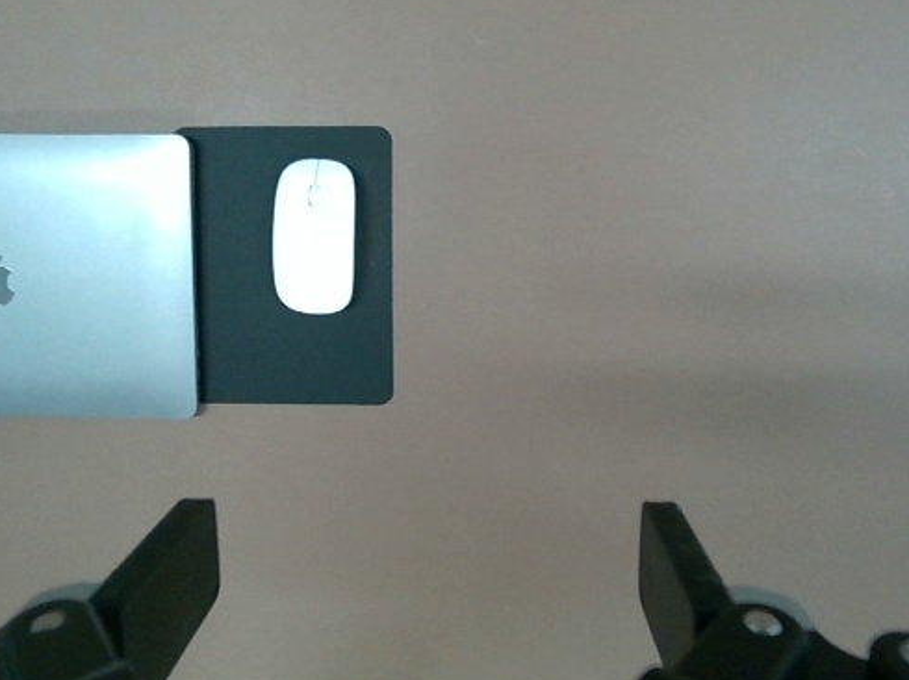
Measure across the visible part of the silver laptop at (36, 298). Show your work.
Actual size ≈ 20.7 cm
Edge pixels: (36, 136), (36, 414)
Apparent size = 414 − 136 = 278 px
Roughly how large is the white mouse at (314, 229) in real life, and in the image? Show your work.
Actual size ≈ 11.3 cm
Edge pixels: (314, 158), (314, 314)
Apparent size = 314 − 158 = 156 px
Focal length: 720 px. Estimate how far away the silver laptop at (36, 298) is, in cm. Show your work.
Distance = focal length × actual size ÷ apparent size = 720 × 20.7 ÷ 278 = 53.6 cm
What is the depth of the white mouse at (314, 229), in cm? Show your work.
Distance = focal length × actual size ÷ apparent size = 720 × 11.3 ÷ 156 = 52.2 cm
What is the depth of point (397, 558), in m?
0.552
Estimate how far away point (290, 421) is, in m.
0.544
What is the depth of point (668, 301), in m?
0.533
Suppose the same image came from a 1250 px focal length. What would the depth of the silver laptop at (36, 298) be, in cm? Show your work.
Distance = focal length × actual size ÷ apparent size = 1250 × 20.7 ÷ 278 = 93.1 cm
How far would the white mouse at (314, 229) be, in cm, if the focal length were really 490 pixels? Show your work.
Distance = focal length × actual size ÷ apparent size = 490 × 11.3 ÷ 156 = 35.5 cm
